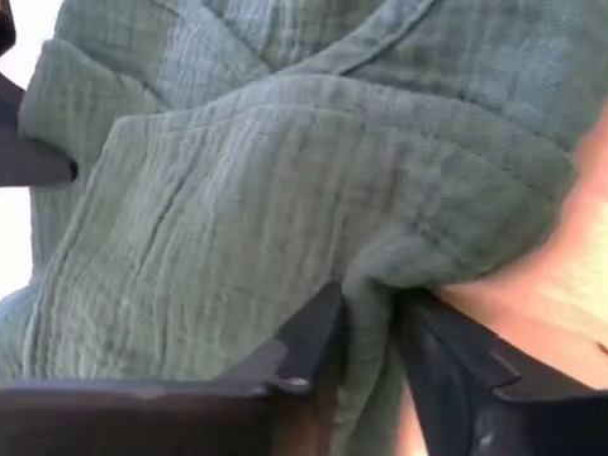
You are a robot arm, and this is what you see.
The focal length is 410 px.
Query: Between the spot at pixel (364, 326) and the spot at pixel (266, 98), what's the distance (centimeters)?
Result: about 6.5 centimeters
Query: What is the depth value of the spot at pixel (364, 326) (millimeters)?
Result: about 89 millimeters
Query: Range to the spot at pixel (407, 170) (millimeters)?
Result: about 89 millimeters
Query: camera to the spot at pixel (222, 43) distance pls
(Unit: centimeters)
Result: about 12.6 centimeters
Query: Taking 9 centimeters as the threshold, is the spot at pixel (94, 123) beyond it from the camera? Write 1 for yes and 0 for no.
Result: 1
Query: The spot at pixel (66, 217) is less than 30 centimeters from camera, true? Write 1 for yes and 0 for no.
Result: 1
